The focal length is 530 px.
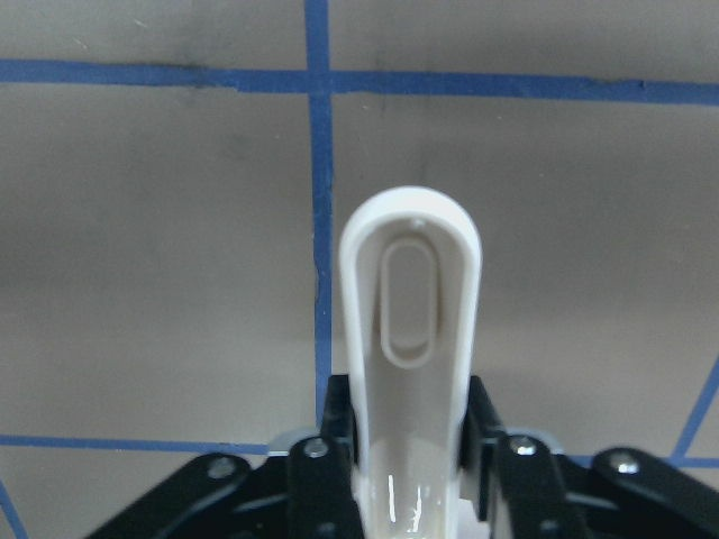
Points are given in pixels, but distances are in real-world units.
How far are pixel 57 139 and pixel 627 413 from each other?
35.9 centimetres

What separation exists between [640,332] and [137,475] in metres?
0.343

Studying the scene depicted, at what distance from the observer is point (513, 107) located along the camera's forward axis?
0.242 m

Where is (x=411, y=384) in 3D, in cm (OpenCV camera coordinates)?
(1.3, 3.4, 15.4)

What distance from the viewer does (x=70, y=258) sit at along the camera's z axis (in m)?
0.284

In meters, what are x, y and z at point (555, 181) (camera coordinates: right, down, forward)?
(0.092, -0.043, 0.259)

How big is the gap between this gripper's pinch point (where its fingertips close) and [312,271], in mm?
138

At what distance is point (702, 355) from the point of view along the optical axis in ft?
1.016

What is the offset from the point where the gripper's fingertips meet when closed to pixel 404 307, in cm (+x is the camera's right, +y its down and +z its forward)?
(0.4, -2.2, 6.7)

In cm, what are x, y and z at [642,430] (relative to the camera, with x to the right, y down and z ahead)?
(17.8, 10.5, 34.0)

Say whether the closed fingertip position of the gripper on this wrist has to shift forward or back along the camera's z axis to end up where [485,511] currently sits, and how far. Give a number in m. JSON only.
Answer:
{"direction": "back", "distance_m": 0.041}

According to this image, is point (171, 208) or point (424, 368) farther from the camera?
point (171, 208)

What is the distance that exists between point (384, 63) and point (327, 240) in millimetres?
93

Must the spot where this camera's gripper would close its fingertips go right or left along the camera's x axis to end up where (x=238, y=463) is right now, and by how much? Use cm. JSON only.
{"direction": "left", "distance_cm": 3.7}

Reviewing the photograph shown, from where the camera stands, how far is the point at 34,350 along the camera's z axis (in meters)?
0.315

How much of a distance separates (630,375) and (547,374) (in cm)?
5.1

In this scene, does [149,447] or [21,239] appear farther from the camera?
[149,447]

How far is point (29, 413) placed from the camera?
34.0 centimetres

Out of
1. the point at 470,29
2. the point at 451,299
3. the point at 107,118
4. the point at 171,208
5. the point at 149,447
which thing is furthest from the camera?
the point at 149,447

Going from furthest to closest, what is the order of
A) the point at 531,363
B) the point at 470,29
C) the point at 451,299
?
the point at 531,363
the point at 470,29
the point at 451,299

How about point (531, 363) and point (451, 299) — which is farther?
point (531, 363)

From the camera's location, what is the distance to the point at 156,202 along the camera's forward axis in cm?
26.7

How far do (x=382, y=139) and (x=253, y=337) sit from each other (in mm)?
138

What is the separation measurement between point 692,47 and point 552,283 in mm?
127

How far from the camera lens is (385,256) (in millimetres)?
146

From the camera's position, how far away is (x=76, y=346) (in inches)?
12.30

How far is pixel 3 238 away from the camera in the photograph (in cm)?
27.8
